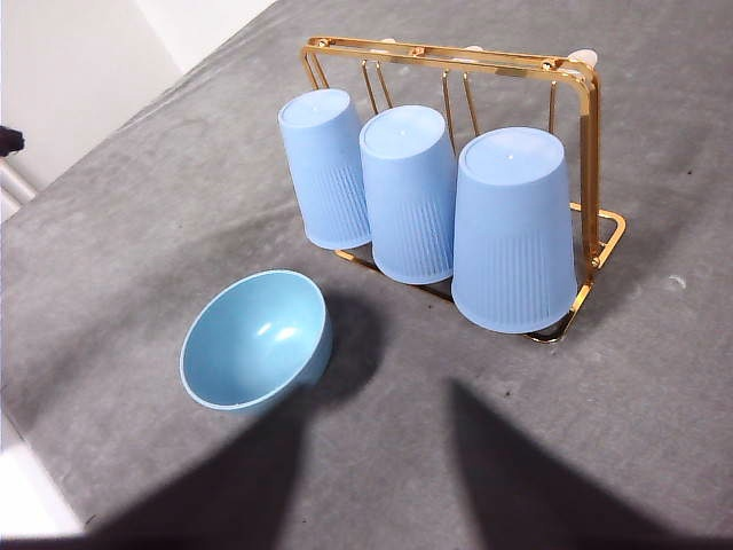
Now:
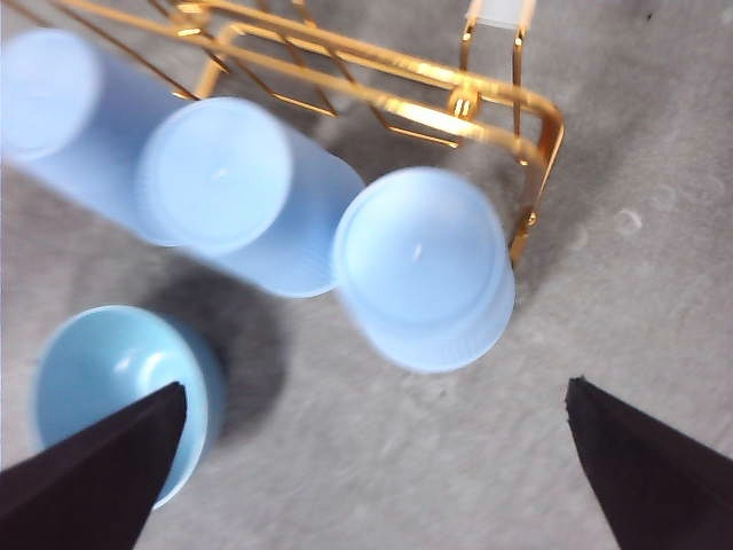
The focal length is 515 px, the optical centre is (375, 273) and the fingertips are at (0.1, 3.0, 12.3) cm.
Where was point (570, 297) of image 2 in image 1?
[626, 330]
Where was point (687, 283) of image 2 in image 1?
[726, 327]
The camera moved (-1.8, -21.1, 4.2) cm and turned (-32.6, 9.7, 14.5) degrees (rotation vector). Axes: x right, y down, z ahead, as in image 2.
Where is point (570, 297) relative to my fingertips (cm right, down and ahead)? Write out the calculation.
In image 1: (626, 330)
Lens distortion: small
Corrected for the turn = (626, 330) rotated by (32.6, -9.7, -14.5) degrees = (518, -34)
Parallax in y = -34 − 297 = -331 px
Pixels from centre = -34 − 273 = -307 px
Depth = (focal length × move down − pixels from centre × move ahead) / parallax = (515 × (-21.1) − (-307) × 4.2) / (-331) = (-10866.5 − (-1289.4)) / (-331) = -9577.1 / (-331) = 28.9 cm
Right of the camera = (x − centre x) × depth / focal length = (570 − 375) × 28.9 / 515 = 10.9 cm
Down from the camera = (y − centre y) × depth / focal length = (297 − 273) × 28.9 / 515 = 1.3 cm
Offset = (right, down, depth) − fingertips = (10.9, 1.3, 28.9) − (0.1, 3.0, 12.3) = (10.8, -1.7, 16.6) cm
Is that point where the fingertips would close? no
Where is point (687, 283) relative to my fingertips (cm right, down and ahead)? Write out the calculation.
In image 1: (726, 327)
Lens distortion: small
Corrected for the turn = (726, 327) rotated by (32.6, -9.7, -14.5) degrees = (616, -62)
Parallax in y = -62 − 283 = -345 px
Pixels from centre = -62 − 273 = -335 px
Depth = (focal length × move down − pixels from centre × move ahead) / parallax = (515 × (-21.1) − (-335) × 4.2) / (-345) = (-10866.5 − (-1407)) / (-345) = -9459.5 / (-345) = 27.4 cm
Right of the camera ≈ 16.4 cm
Down from the camera ≈ 0.5 cm
Offset = (right, down, depth) − fingertips = (16.4, 0.5, 27.4) − (0.1, 3.0, 12.3) = (16.3, -2.5, 15.1) cm
Is that point where the fingertips would close? no
